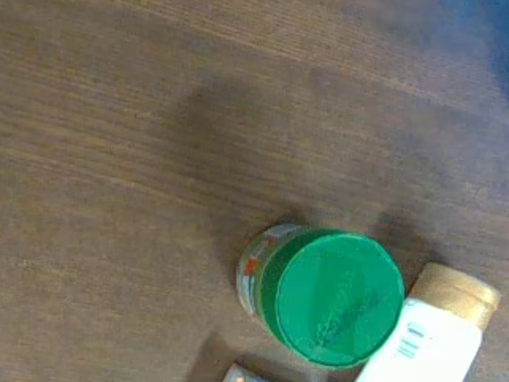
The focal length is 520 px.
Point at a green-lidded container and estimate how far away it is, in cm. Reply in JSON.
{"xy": [319, 279], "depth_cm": 24.3}
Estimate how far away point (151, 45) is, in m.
0.31
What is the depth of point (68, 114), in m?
0.30
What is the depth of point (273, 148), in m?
0.32
